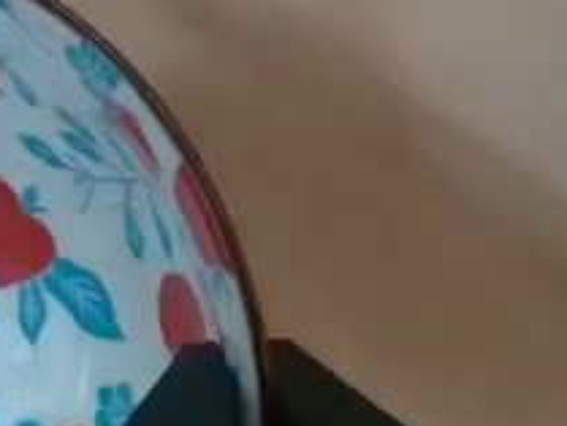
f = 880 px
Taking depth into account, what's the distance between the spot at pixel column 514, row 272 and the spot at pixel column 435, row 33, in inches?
Just about 1.5 in.

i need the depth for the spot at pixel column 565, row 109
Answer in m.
Close to 0.129 m.

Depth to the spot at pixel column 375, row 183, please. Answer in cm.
It's roughly 13.9 cm from the lens.

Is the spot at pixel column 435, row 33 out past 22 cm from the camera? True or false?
False

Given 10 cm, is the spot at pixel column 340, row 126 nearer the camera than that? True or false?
False

